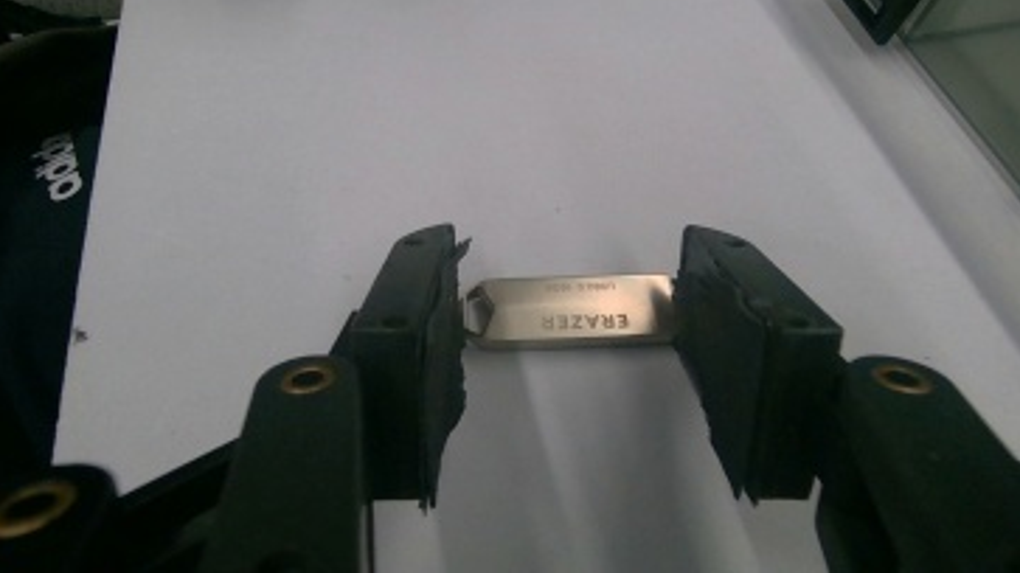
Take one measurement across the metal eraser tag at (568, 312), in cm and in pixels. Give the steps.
Actual size ≈ 1.2 cm
Edge pixels: (567, 275), (569, 346)
Size in pixels = √((569 − 567)² + (346 − 275)²) = 71 px
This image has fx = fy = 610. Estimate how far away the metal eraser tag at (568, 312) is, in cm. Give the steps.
Distance from the camera = focal length × actual size / size in pixels = 610 × 1.2 / 71 = 10.3 cm
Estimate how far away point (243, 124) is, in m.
0.136
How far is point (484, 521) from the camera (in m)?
0.094
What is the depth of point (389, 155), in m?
0.131
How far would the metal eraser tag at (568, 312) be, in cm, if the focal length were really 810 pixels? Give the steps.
Distance from the camera = focal length × actual size / size in pixels = 810 × 1.2 / 71 = 13.7 cm
